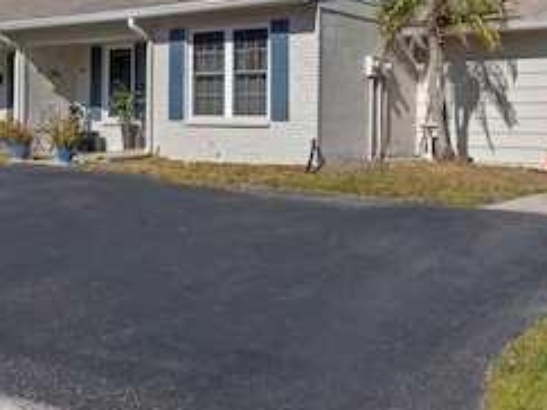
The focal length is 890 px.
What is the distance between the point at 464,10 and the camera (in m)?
14.5

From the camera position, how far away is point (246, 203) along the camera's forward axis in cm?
1097

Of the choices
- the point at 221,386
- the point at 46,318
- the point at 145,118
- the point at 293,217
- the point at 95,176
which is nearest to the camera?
the point at 221,386

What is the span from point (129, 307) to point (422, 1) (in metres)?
10.3

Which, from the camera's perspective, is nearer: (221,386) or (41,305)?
(221,386)

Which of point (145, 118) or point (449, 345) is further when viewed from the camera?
point (145, 118)

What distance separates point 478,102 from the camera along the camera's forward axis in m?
15.6

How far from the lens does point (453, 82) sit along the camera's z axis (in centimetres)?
1588

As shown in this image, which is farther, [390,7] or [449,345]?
[390,7]

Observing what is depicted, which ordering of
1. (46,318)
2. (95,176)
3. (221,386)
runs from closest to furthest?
1. (221,386)
2. (46,318)
3. (95,176)

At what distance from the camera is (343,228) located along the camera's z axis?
9014 mm

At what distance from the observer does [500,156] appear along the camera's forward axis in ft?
50.6

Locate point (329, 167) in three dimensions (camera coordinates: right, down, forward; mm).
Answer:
(925, -594, 14445)

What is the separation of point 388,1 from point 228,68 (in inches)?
119

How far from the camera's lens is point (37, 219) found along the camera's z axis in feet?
33.0

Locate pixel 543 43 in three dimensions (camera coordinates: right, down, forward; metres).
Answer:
(4.52, -2.68, 14.81)

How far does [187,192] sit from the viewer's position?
1218cm

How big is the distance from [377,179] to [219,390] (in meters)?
8.59

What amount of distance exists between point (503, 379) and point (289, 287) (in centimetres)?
242

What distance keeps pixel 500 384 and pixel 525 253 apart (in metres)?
3.35

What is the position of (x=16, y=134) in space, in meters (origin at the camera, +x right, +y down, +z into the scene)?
(-5.09, -1.39, 18.14)

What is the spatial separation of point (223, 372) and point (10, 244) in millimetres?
4391

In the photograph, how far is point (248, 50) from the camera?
15.7m
